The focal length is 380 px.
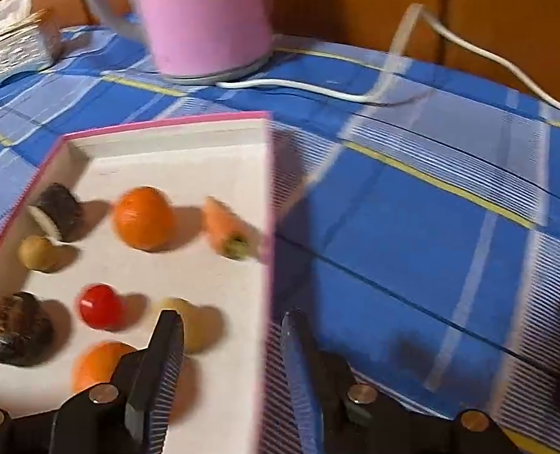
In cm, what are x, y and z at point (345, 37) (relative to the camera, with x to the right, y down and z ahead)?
(9.5, -25.4, 47.1)

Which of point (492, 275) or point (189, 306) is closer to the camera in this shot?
point (189, 306)

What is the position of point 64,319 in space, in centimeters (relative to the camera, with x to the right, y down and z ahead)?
(-13.0, 5.8, 20.4)

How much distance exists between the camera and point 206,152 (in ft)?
1.00

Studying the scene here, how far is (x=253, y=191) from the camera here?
10.67 inches

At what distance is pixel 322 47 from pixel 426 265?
1.089 feet

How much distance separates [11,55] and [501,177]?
76.3 cm

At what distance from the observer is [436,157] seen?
29.6 cm

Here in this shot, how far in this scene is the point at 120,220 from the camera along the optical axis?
0.728 ft

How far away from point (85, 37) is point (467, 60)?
0.70 metres

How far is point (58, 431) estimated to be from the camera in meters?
0.06

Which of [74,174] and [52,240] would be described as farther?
[74,174]

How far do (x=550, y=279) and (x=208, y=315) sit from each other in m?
0.23

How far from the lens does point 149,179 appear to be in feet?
0.95

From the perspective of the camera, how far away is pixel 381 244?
24.1cm

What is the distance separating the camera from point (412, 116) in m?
0.34

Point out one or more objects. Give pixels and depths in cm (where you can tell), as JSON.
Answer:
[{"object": "cloth", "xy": [427, 220], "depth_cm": 25.4}, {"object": "tray", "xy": [262, 282]}]

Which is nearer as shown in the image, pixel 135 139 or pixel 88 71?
pixel 135 139
